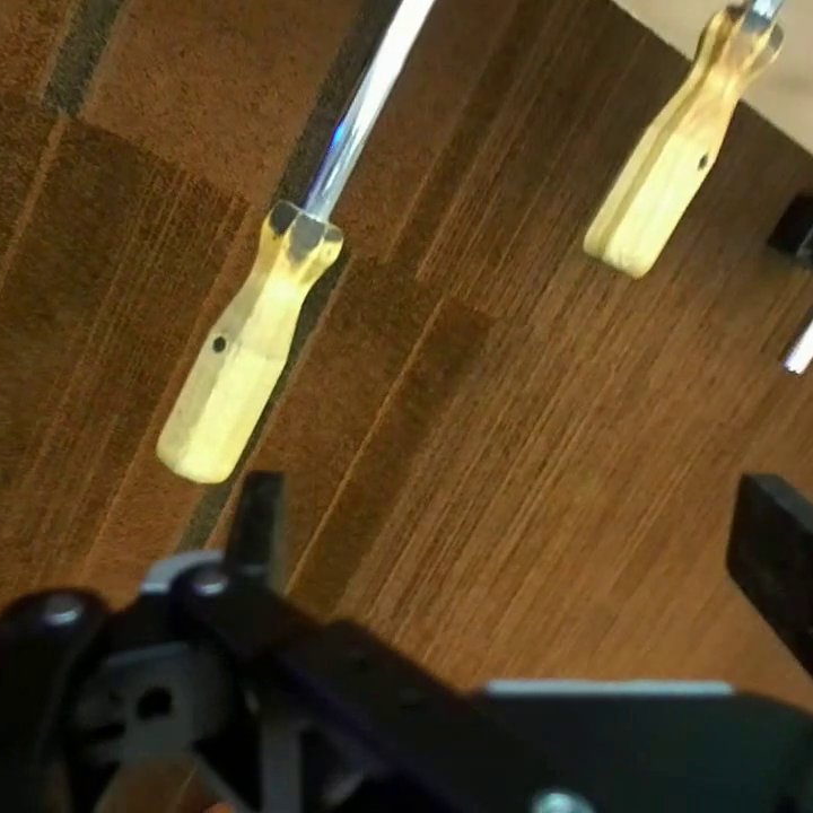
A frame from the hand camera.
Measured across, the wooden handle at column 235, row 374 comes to 3.2 cm.
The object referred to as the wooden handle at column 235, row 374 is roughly 12.1 cm long.
